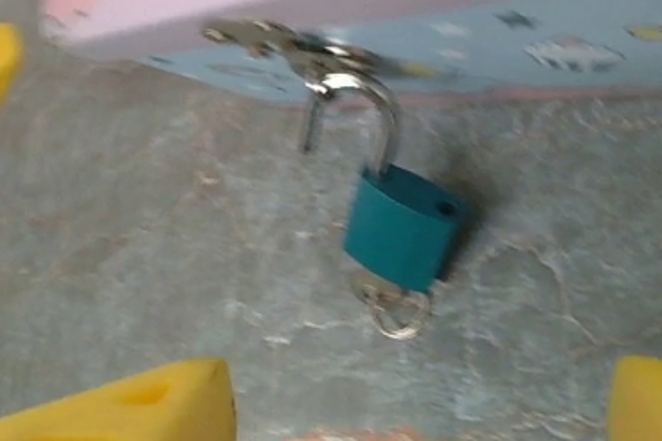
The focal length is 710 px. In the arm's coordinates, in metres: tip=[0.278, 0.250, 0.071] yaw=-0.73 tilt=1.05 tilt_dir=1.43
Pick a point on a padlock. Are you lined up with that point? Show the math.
Padlock: at (405, 220)
Spot straight below the gripper: (630, 387)
Offset right in the picture ≈ -0.038 m
Offset up in the picture ≈ 0.035 m
Picture right, in the arm's axes = (cos(yaw), sin(yaw)) = (cos(-0.73), sin(-0.73)) = (0.745, -0.667)
Picture up, in the arm's axes = (-sin(yaw), cos(yaw)) = (0.667, 0.745)
Move = offset right × picture right + offset up × picture up = -0.038 × (0.745, -0.667) + 0.035 × (0.667, 0.745) = (-0.005, 0.051) m
New position = tip + move = (0.278, 0.250) + (-0.005, 0.051) = (0.273, 0.301) m
Distance to move = √((-0.005)² + 0.051²) = 0.051 m
Lined up (within 0.02 m)? 0.051 ≥ 0.02, so no
